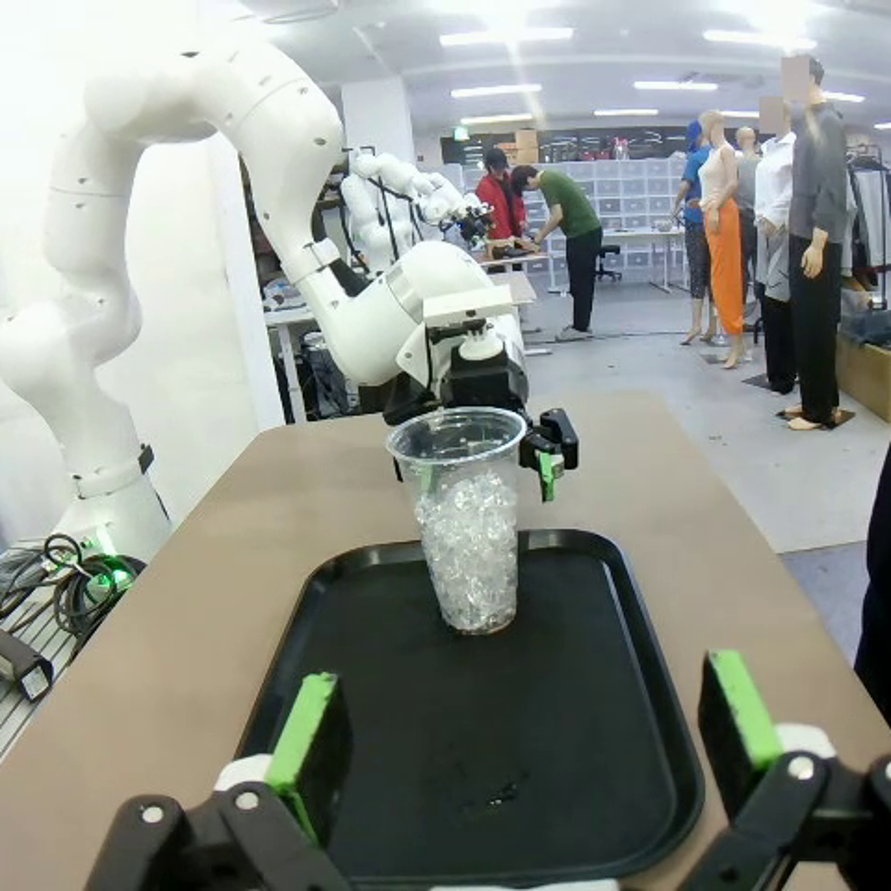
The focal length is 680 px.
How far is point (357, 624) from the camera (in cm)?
48.7
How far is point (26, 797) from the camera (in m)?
0.336
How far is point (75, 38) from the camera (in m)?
1.496
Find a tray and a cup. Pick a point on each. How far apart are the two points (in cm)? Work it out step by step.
Tray: pixel (620, 745), depth ≈ 33.9 cm
Cup: pixel (468, 511), depth ≈ 42.2 cm
Difference in the image plane ≈ 14.8 cm
Depth difference = 42.2 − 33.9 = 8.3 cm
Distance = √(difference in the image plane² + depth difference²) = √(14.8² + 8.3²) = 17.0 cm
